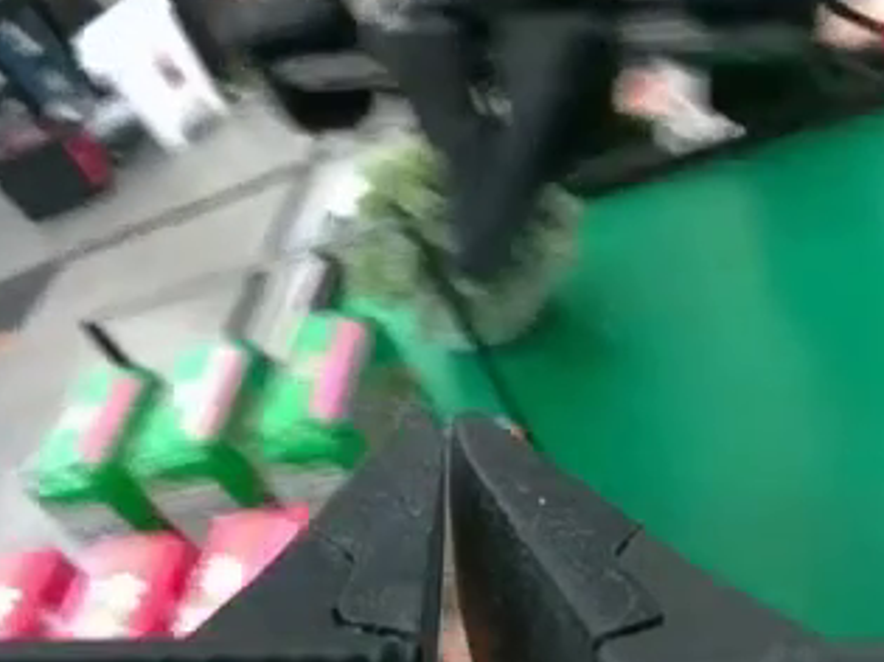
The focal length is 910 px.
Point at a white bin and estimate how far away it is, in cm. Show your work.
Pixel: (133, 46)
Edges: (108, 9), (192, 121)
Size in pixels = √((192 − 108)² + (121 − 9)²) = 140 px
Real size ≈ 57.2 cm
Depth = focal length × real size ÷ size in pixels = 910 × 57.2 ÷ 140 = 371.8 cm
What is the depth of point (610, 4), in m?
0.276
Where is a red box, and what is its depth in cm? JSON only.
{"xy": [251, 537], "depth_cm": 30.4}
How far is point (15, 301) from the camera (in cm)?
359.5
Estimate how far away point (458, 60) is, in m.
0.276
